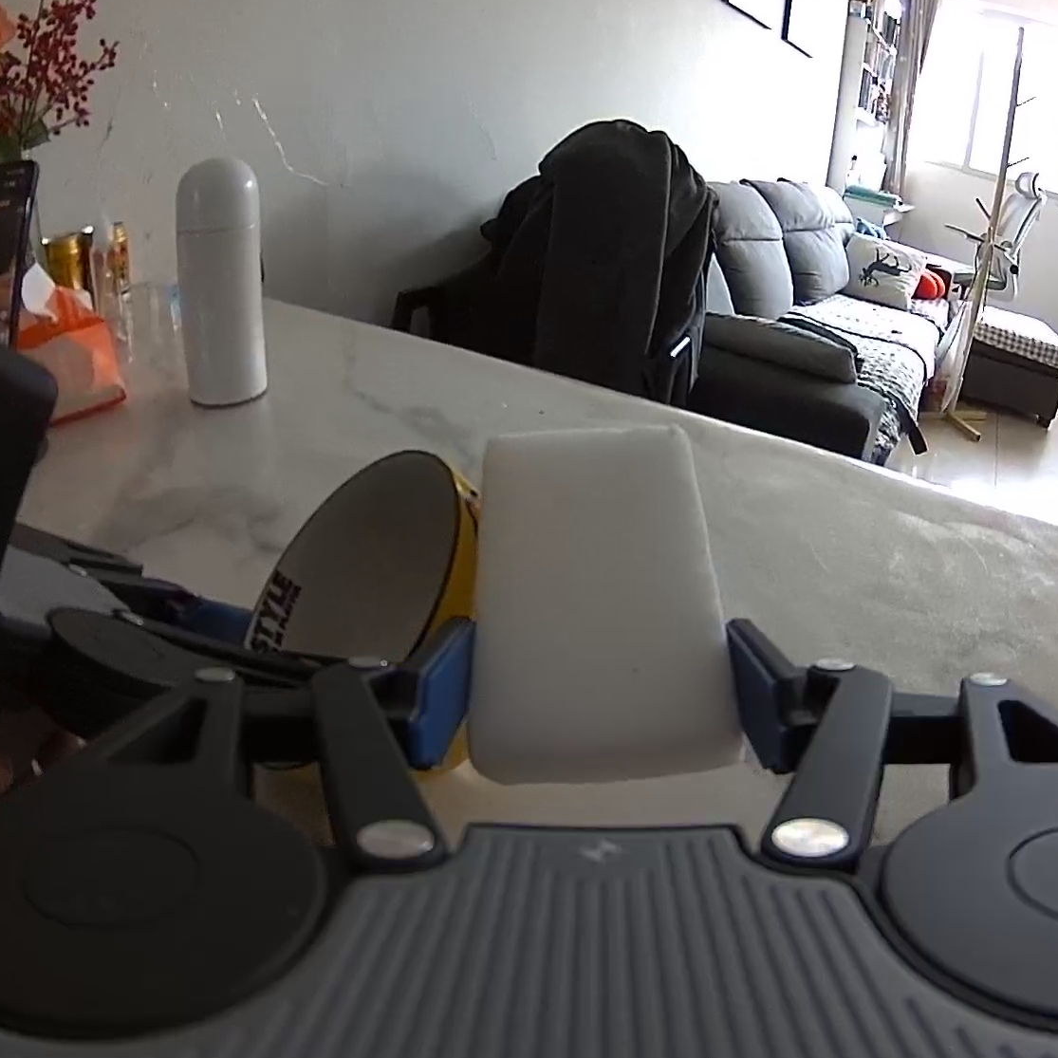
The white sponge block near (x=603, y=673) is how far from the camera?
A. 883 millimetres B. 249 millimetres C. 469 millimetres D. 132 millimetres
D
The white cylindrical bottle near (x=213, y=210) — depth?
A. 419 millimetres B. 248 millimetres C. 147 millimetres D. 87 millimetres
A
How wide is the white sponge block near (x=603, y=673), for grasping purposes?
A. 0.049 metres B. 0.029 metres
A
